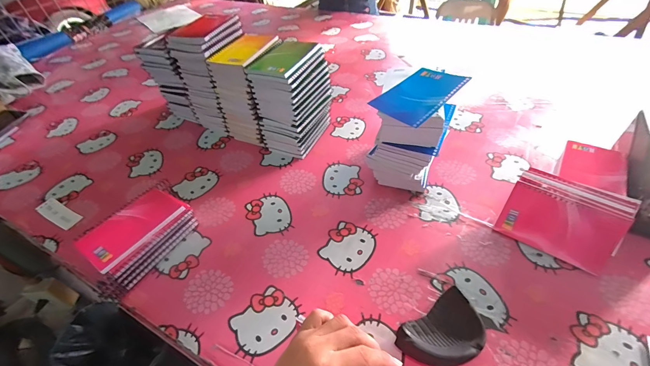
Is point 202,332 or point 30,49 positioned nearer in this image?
point 202,332

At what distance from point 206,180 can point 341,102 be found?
361 mm

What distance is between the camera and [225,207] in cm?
53.0

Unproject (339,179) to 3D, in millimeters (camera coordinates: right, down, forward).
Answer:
(27, -7, 553)

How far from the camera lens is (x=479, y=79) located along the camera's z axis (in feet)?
2.499

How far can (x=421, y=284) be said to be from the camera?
406 mm

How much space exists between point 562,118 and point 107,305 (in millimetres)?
1301

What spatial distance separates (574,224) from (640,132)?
0.222m

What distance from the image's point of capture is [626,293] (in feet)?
1.235

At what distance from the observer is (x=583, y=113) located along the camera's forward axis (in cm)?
63.8

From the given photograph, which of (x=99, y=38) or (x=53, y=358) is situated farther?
(x=99, y=38)

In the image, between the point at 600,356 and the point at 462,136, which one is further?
the point at 462,136

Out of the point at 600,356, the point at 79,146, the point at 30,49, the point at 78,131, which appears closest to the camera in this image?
the point at 600,356

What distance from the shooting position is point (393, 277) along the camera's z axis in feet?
1.363

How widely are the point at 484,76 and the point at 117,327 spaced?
1.290 metres

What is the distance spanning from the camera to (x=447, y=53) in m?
0.984

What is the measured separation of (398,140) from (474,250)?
19.2 centimetres

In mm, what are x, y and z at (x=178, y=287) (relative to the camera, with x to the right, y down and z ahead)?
(-209, 149, 430)

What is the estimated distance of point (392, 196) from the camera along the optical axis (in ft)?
1.697

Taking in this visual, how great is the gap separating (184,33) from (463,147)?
580mm

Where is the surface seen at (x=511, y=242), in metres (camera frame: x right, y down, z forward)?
(0.271, 0.087, 0.438)

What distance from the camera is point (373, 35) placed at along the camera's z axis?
102.1cm

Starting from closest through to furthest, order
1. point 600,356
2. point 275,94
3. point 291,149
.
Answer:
1. point 600,356
2. point 275,94
3. point 291,149
